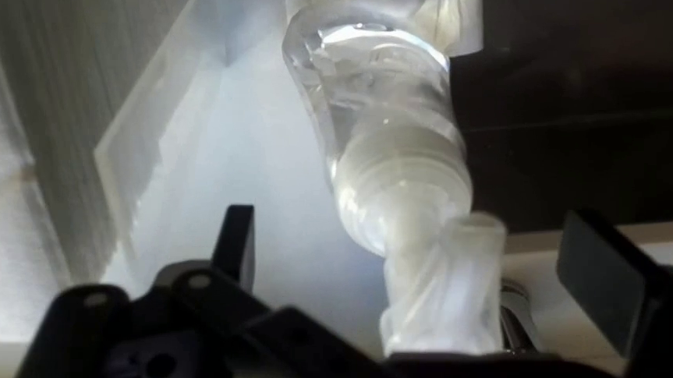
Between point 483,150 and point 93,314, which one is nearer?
point 93,314

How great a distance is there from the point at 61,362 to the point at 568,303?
1.170 feet

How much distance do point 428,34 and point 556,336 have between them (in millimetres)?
240

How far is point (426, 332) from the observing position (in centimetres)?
13.3

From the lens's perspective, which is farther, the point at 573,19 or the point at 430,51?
the point at 573,19

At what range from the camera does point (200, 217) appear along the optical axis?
13.00 inches

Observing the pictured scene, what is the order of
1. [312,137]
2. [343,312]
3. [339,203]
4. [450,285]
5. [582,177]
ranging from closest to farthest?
[450,285] → [339,203] → [312,137] → [343,312] → [582,177]

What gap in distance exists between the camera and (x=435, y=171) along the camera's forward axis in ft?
0.538

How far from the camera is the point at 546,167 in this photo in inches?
18.23

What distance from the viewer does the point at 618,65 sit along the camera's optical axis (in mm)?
482

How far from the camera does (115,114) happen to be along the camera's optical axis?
137 millimetres

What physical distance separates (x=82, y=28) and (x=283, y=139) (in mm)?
184

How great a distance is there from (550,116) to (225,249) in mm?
431

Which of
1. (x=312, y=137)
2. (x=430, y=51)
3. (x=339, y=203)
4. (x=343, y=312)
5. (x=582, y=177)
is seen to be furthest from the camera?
(x=582, y=177)

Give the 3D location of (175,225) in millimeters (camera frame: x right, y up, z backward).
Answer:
(-95, -22, -333)

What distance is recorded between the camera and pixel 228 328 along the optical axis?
96 millimetres

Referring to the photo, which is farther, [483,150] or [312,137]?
[483,150]

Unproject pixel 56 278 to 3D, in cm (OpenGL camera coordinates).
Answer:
(-5.7, -1.8, -11.4)

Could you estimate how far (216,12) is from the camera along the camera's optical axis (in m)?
0.258

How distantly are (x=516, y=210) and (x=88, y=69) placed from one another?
341 millimetres

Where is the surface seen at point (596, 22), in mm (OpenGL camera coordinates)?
(205, 132, -462)

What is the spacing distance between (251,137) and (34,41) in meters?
0.200

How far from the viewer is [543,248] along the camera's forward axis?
1.200 ft
